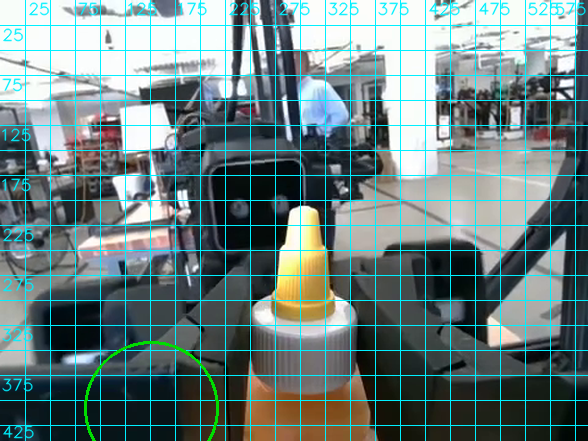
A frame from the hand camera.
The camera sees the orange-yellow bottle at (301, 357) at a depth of 0.09 meters.
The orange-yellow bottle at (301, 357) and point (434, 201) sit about 4.66 meters from each other.
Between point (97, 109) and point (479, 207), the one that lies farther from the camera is point (97, 109).
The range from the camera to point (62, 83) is 4.86 meters.
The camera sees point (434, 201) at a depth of 4.47 meters.
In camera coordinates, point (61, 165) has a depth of 4.85 meters.
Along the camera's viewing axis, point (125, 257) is 1.36 meters out.
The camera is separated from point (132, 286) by 0.16 meters.
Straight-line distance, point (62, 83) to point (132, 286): 5.77 meters.
